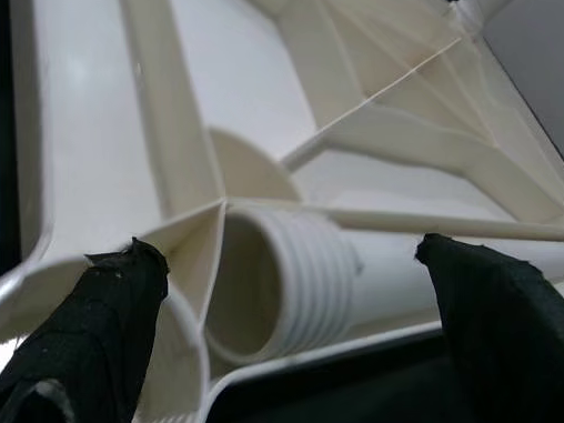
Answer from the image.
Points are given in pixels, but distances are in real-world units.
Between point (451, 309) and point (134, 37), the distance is 7 in.
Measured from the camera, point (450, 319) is 3 in away.
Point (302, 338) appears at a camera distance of 5 in.
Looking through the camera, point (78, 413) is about 2 in away.
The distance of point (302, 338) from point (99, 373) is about 3 in.
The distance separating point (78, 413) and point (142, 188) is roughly 4 in.
